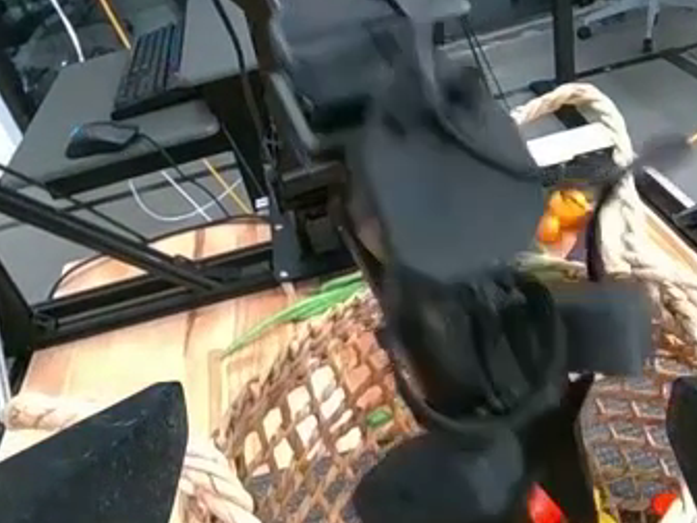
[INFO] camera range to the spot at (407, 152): 9.1 inches.
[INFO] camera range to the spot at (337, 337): 16.3 inches.
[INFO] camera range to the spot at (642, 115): 102.9 inches.
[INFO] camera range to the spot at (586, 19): 131.3 inches.
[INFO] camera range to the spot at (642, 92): 108.1 inches.
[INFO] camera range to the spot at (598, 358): 9.5 inches.
